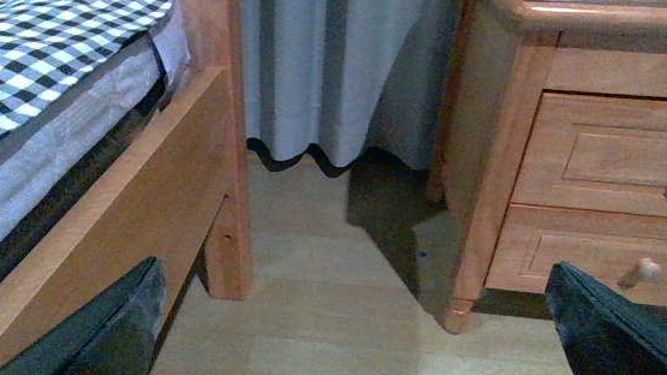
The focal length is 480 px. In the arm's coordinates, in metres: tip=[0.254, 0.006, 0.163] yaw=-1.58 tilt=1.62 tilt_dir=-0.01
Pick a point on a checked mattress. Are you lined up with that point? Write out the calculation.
Checked mattress: at (10, 39)
Going straight down, the gripper lands: below the image
Offset right in the image ~ -0.209 m
Offset up in the image ~ 0.242 m
Image right, in the arm's axes = (cos(yaw), sin(yaw)) = (cos(-1.58), sin(-1.58)) = (-0.009, -1.000)
Image up, in the arm's axes = (-sin(yaw), cos(yaw)) = (1.000, -0.009)
Move = offset right * image right + offset up * image up = -0.209 * (-0.009, -1.000) + 0.242 * (1.000, -0.009) = (0.244, 0.207) m
New position = tip + move = (0.254, 0.006) + (0.244, 0.207) = (0.498, 0.213) m
Length of the move = sqrt(0.244**2 + 0.207**2) = 0.320 m
Lined up (within 0.02 m)? 0.320 >= 0.02, so no
